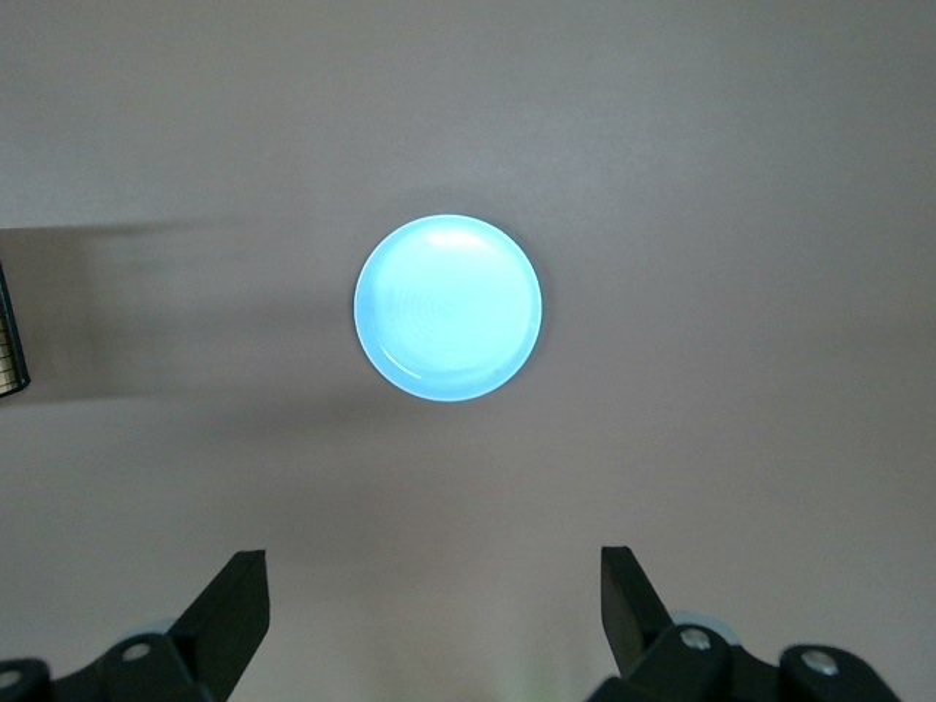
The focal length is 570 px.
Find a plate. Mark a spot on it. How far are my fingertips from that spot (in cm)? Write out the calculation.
Where the fingertips would meet: at (434, 559), depth ≈ 16.4 cm
Plate: at (448, 307), depth ≈ 56.9 cm
Forward = object depth − fingertip depth = 56.9 − 16.4 = 40.5 cm
Right of the fingertips ≈ -1.3 cm
Down from the fingertips ≈ -10.5 cm
Total distance = √(forward² + right² + down²) = √(40.5² + (-1.3)² + (-10.5)²) = 41.9 cm
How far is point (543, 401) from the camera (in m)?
0.60
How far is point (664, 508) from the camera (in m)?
0.63
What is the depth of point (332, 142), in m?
0.54
